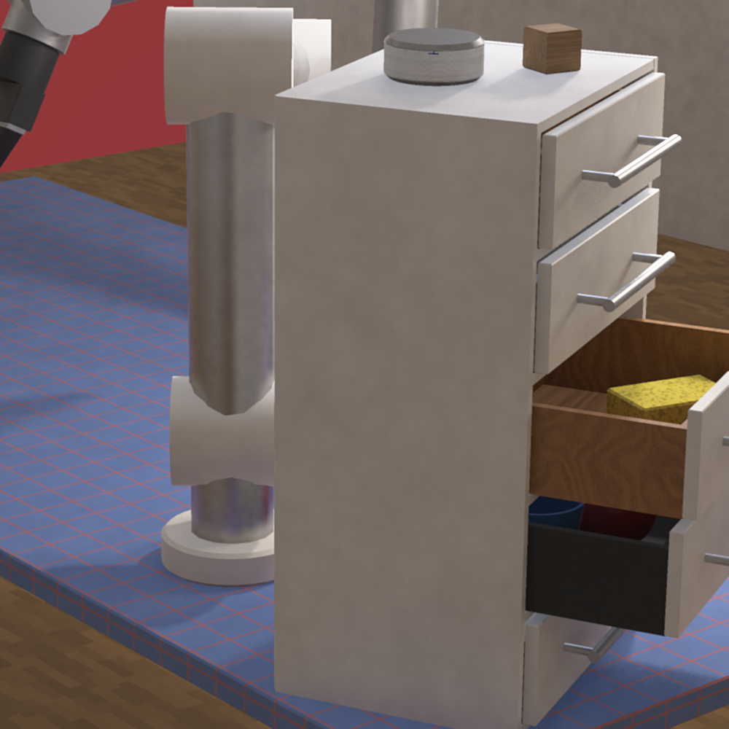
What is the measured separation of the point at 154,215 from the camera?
7.151m

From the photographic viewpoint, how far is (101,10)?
287.8 centimetres

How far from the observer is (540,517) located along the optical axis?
7.032 ft

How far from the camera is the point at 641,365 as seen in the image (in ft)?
7.665

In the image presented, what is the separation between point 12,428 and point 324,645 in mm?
798

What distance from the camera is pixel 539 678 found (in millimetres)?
2166

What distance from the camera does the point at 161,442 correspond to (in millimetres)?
2873

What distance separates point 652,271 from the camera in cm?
218.9

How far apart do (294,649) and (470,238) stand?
0.419 meters

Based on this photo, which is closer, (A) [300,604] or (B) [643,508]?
(B) [643,508]

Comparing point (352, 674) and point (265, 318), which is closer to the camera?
point (352, 674)

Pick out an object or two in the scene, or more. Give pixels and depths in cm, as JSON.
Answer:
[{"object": "can", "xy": [434, 57], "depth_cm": 213.1}]

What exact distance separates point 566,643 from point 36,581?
23.00 inches

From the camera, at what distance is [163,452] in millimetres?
2843

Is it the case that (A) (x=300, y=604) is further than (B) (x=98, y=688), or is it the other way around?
(B) (x=98, y=688)

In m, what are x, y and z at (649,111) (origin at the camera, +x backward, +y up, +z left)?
(-2.235, 0.220, -0.248)

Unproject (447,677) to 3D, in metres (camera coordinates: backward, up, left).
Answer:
(-2.182, -0.266, -0.071)

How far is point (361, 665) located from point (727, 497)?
0.346 metres
